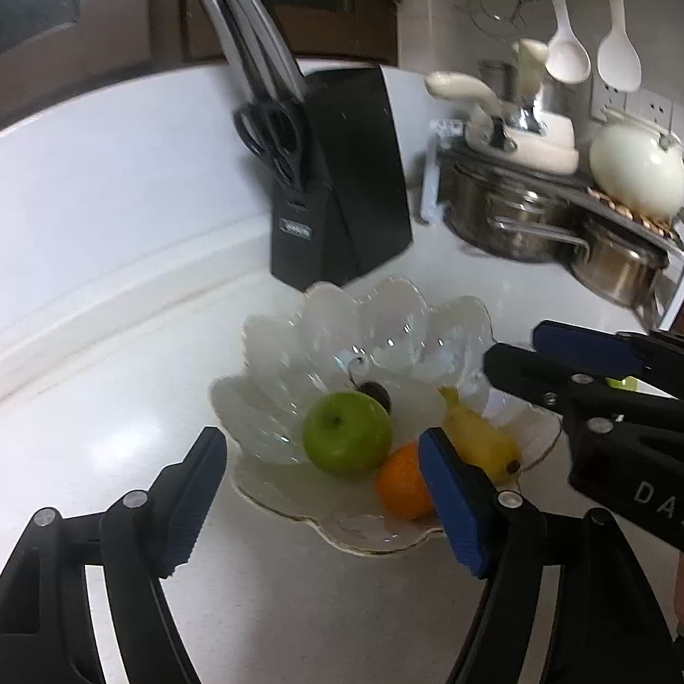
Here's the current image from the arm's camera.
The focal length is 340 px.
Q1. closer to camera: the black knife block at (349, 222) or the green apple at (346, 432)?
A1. green apple

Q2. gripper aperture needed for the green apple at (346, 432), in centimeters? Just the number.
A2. 4.9

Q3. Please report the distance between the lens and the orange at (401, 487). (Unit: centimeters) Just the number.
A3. 15.4

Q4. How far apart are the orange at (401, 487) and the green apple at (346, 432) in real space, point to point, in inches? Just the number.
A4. 1.6

